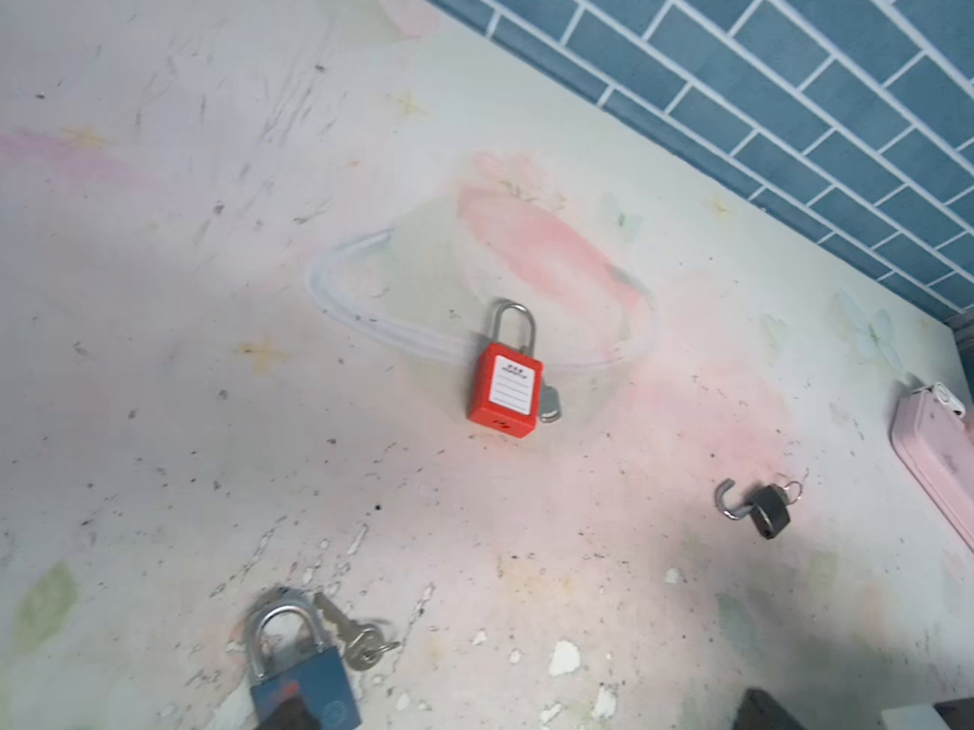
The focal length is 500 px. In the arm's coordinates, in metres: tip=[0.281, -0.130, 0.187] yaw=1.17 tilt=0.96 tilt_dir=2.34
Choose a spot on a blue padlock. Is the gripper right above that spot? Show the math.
Blue padlock: at (305, 685)
Where the gripper would land: (335, 680)
Offset right in the picture ≈ -0.012 m
Offset up in the picture ≈ -0.002 m
Picture right, in the arm's axes = (cos(yaw), sin(yaw)) = (cos(1.17), sin(1.17)) = (0.390, 0.921)
Picture up, in the arm's axes = (-sin(yaw), cos(yaw)) = (-0.921, 0.390)
Move = offset right × picture right + offset up × picture up = -0.012 × (0.390, 0.921) + (-0.002) × (-0.921, 0.390) = (-0.003, -0.012) m
Goal = tip + move = (0.281, -0.130) + (-0.003, -0.012) = (0.278, -0.142) m
Distance to move = √((-0.003)² + (-0.012)²) = 0.012 m
Lined up (within 0.02 m)? 0.012 < 0.02, so yes
